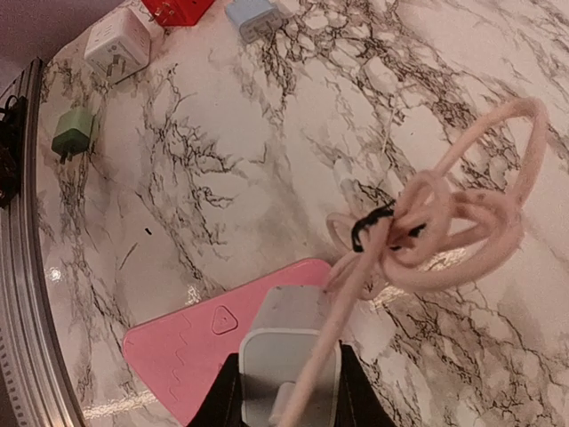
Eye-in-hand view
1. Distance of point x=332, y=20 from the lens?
In camera coordinates, point x=332, y=20 has a depth of 24.8 centimetres.
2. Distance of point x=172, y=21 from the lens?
In camera coordinates, point x=172, y=21 has a depth of 29.3 centimetres.
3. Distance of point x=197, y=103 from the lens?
In camera coordinates, point x=197, y=103 has a depth of 25.5 centimetres.
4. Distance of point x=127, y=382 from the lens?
In camera coordinates, point x=127, y=382 has a depth of 20.0 centimetres.
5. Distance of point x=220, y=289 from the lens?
In camera coordinates, point x=220, y=289 has a depth of 20.4 centimetres.
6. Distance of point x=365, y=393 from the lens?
In camera coordinates, point x=365, y=393 has a depth of 6.7 centimetres.
